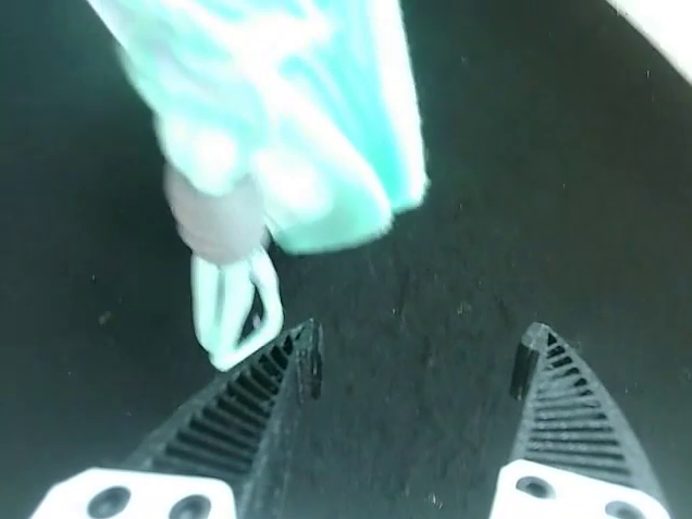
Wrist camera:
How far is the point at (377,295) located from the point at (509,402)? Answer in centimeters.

Approx. 9.3 centimeters.

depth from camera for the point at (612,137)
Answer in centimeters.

Approx. 34.0 centimeters.

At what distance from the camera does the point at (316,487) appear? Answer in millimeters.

Approx. 233 millimeters.

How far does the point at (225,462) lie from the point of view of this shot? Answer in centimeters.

Approx. 8.8 centimeters.

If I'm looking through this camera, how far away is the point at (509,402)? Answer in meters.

Approx. 0.266 meters.

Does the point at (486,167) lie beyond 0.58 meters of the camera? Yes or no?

No.

